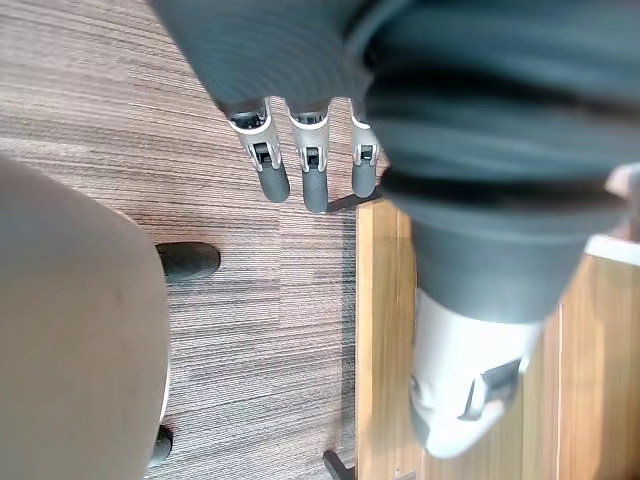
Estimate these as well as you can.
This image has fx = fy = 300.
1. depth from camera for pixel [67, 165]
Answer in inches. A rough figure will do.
18 inches
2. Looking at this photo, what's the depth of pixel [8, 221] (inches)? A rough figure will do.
4 inches
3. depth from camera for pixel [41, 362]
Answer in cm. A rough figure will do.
10 centimeters
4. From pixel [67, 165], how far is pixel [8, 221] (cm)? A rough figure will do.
46 centimeters
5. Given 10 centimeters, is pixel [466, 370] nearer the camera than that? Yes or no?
yes
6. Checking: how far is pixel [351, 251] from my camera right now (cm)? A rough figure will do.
66 centimeters
